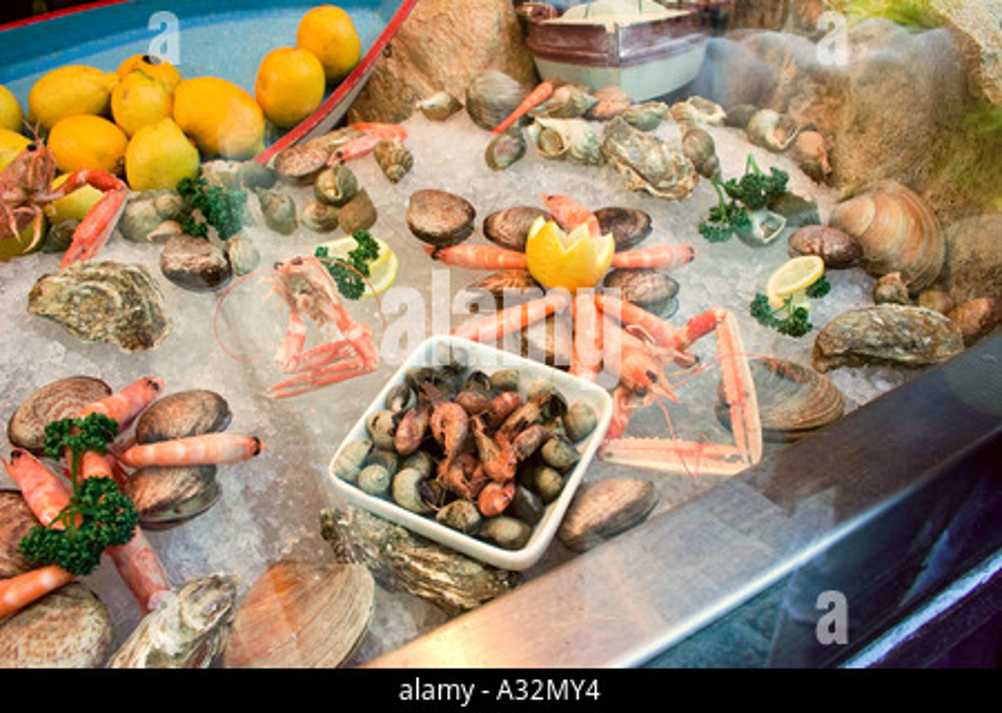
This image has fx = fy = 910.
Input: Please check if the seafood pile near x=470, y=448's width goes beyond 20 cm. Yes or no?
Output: No.
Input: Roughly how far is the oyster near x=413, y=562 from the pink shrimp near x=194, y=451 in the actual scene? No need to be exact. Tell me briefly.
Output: Approximately 15 cm.
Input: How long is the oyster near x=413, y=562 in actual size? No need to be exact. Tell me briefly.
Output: 10 cm or so.
